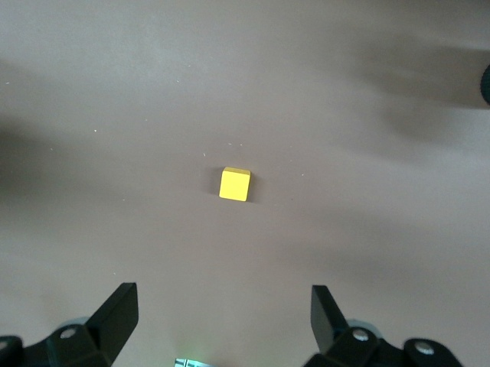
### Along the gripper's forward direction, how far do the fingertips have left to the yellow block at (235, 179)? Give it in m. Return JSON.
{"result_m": 0.384}

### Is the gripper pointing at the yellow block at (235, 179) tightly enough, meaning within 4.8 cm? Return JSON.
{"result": true}

